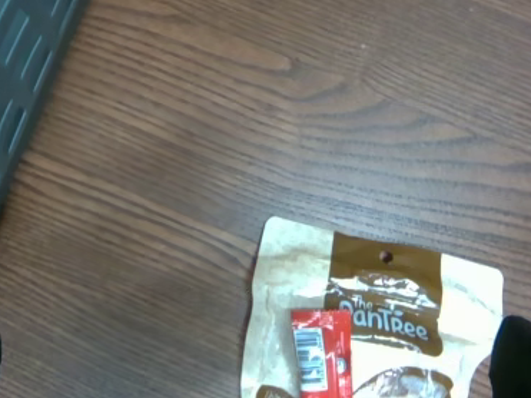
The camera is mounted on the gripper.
Relative to my fingers, the red stick pack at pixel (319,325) is on my right.
Relative to the gripper, the snack bag at pixel (422,298) is on the right.
In this image, the depth of the red stick pack is roughly 26.1 cm.
Only counting the approach direction, the snack bag at pixel (422,298) is forward of the fingertip plane by 14.7 cm.
